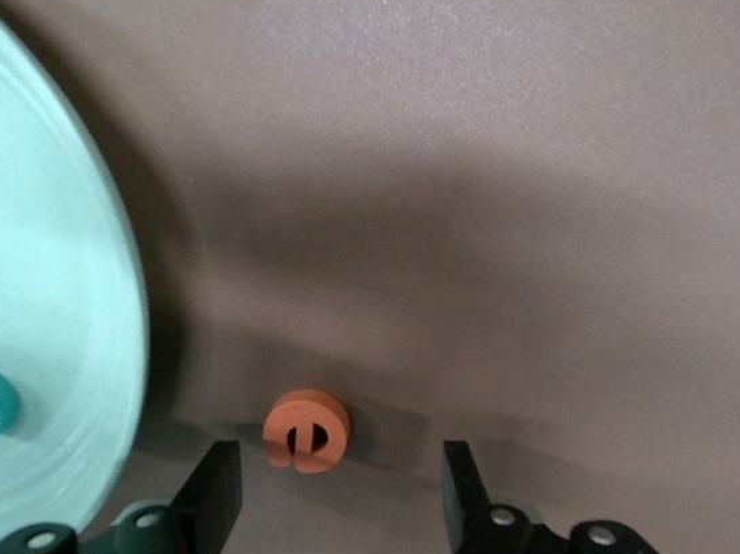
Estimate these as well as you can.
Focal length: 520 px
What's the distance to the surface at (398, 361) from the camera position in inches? 6.1 inches
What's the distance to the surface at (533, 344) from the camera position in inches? 5.9 inches
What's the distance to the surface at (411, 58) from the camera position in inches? 5.1 inches
